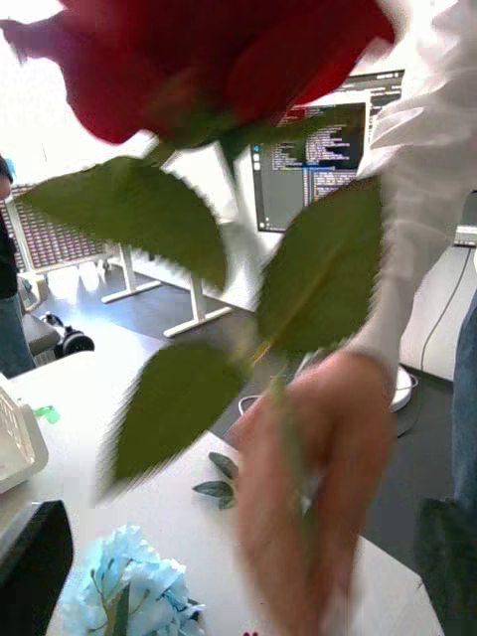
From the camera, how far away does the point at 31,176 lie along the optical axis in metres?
3.88

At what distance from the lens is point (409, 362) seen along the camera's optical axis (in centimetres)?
200.0

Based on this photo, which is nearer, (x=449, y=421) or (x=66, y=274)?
(x=449, y=421)

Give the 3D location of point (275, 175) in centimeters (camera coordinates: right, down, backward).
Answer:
(20.6, -70.2, -189.9)

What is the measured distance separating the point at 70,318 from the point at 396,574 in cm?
321.1

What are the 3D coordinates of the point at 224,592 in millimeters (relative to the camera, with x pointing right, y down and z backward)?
(-11, 310, -438)

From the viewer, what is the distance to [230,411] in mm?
1911

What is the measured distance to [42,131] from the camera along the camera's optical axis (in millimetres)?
3729

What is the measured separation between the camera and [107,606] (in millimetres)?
378

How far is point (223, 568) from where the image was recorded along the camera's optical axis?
0.46 m

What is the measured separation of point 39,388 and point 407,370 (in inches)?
69.93

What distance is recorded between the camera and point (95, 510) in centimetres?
55.7

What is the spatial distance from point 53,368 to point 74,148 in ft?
11.74

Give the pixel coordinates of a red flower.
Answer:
[218, 61]

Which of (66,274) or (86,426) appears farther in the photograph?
(66,274)

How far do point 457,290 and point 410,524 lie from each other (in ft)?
3.22

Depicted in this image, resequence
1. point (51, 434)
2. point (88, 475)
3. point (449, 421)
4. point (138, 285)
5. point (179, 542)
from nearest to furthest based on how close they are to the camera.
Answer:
point (179, 542)
point (88, 475)
point (51, 434)
point (449, 421)
point (138, 285)

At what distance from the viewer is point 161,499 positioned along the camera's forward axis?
1.861ft
